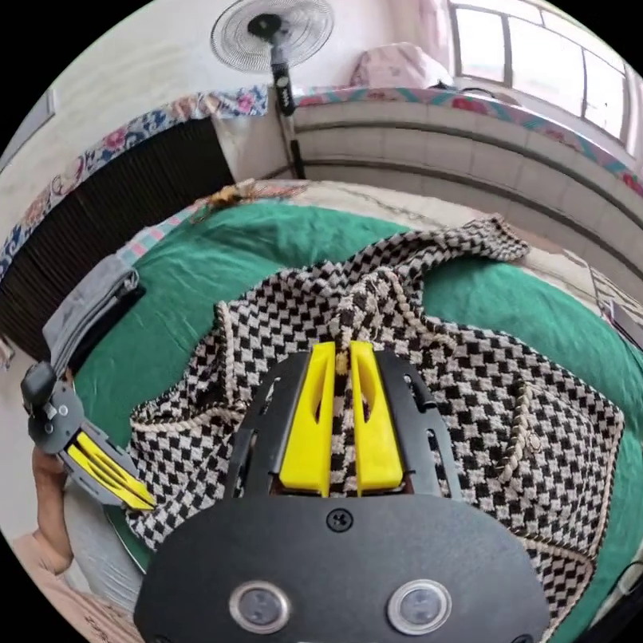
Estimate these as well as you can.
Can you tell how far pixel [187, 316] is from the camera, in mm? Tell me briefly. The distance from the camera to pixel [187, 316] is 392 mm.
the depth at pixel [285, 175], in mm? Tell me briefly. The distance from the camera to pixel [285, 175] is 1300 mm.
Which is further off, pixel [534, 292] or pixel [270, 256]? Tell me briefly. Of pixel [534, 292] and pixel [270, 256], the one farther from the camera is pixel [270, 256].
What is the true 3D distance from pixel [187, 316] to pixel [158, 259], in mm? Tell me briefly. Measured point to point, pixel [187, 316] and pixel [158, 259] are 383 mm apart.
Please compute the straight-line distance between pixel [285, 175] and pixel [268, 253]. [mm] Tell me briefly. Pixel [285, 175] and pixel [268, 253] sit about 1165 mm from each other.
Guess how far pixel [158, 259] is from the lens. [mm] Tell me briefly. The camera sees pixel [158, 259] at a depth of 601 mm.
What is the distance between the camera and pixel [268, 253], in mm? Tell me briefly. The distance between the lens and pixel [268, 253] is 466 mm.
